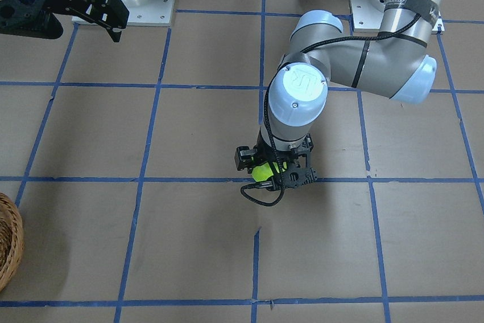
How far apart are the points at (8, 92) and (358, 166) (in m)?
0.835
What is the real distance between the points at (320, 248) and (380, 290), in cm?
13.6
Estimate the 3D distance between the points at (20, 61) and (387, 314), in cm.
101.8
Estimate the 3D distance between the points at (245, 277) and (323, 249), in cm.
16.0
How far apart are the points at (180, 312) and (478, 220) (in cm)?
62.0
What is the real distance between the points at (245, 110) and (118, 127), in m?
0.290
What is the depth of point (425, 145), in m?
0.913
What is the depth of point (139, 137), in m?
0.895
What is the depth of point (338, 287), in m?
0.752
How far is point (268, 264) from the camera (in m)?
0.768
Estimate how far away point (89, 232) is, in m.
0.783
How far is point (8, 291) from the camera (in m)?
0.721
